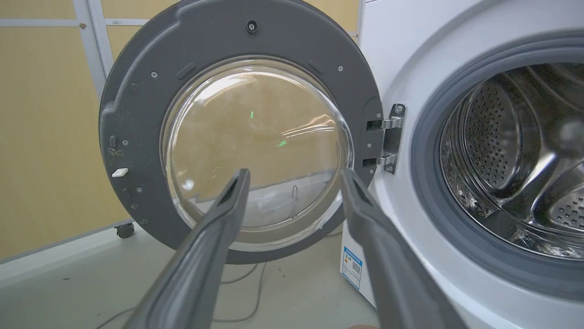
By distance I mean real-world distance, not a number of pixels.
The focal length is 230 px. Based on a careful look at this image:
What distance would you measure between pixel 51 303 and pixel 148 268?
26.7 centimetres

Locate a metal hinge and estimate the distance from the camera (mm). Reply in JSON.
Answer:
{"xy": [390, 137], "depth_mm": 437}

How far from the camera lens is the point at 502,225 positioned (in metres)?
0.558

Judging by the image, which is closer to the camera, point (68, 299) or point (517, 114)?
point (517, 114)

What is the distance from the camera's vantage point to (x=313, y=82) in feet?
1.109

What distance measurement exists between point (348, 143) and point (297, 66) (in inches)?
5.68

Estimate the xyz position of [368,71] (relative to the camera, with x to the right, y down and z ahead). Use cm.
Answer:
(12.5, -14.8, 35.7)

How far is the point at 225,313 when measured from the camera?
1.984 feet

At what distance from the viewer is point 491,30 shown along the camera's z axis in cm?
28.4

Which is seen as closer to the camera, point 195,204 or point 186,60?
point 186,60

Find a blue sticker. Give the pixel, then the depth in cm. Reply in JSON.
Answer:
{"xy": [351, 267], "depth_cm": 62.6}

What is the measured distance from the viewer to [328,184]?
1.230ft

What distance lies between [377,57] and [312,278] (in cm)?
63.9

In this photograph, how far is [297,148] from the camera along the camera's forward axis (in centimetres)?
35.5

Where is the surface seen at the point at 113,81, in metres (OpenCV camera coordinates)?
(-0.237, -0.110, 0.289)

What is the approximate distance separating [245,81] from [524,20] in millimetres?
363

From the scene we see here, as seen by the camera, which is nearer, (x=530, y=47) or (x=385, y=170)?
(x=530, y=47)

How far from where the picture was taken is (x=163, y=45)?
0.281 meters

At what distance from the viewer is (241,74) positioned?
312 mm
